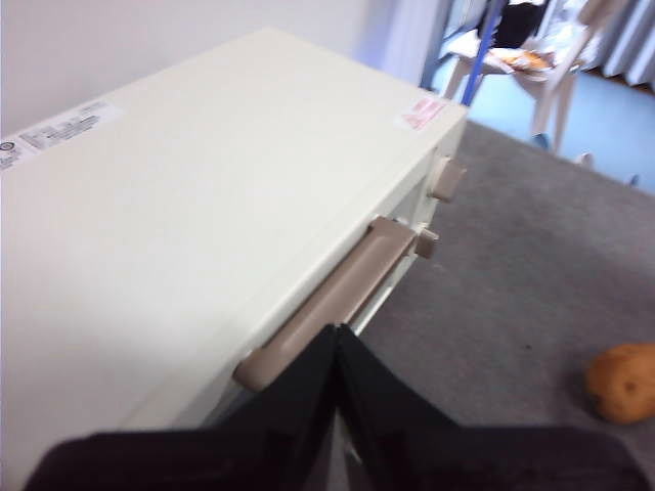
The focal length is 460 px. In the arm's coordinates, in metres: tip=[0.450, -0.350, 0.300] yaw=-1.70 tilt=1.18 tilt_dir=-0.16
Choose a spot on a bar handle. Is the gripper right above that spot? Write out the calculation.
Bar handle: pixel (338, 301)
Going straight down, the gripper lands at: (324, 464)
Gap right in the picture: about 0.006 m
Gap up in the picture: about 0.084 m
Picture right, in the arm's axes = (cos(yaw), sin(yaw)) = (cos(-1.70), sin(-1.70)) = (-0.129, -0.992)
Picture up, in the arm's axes = (-sin(yaw), cos(yaw)) = (0.992, -0.129)
Move = gap right * picture right + gap up * picture up = 0.006 * (-0.129, -0.992) + 0.084 * (0.992, -0.129) = (0.083, -0.017) m
New position = tip + move = (0.450, -0.350) + (0.083, -0.017) = (0.533, -0.367) m
Length of the move = sqrt(0.083^2 + (-0.017)^2) = 0.085 m
Lined up (within 0.02 m)? 0.085 >= 0.02, so no
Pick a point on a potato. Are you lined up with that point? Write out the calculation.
Potato: pixel (621, 372)
Going straight down, the gripper lands at: (324, 464)
Gap right in the picture: about 0.256 m
Gap up in the picture: about 0.143 m
Picture right, in the arm's axes = (cos(yaw), sin(yaw)) = (cos(-1.70), sin(-1.70)) = (-0.129, -0.992)
Picture up, in the arm's axes = (-sin(yaw), cos(yaw)) = (0.992, -0.129)
Move = gap right * picture right + gap up * picture up = 0.256 * (-0.129, -0.992) + 0.143 * (0.992, -0.129) = (0.109, -0.272) m
New position = tip + move = (0.450, -0.350) + (0.109, -0.272) = (0.559, -0.622) m
Length of the move = sqrt(0.109^2 + (-0.272)^2) = 0.293 m
Lined up (within 0.02 m)? 0.293 >= 0.02, so no
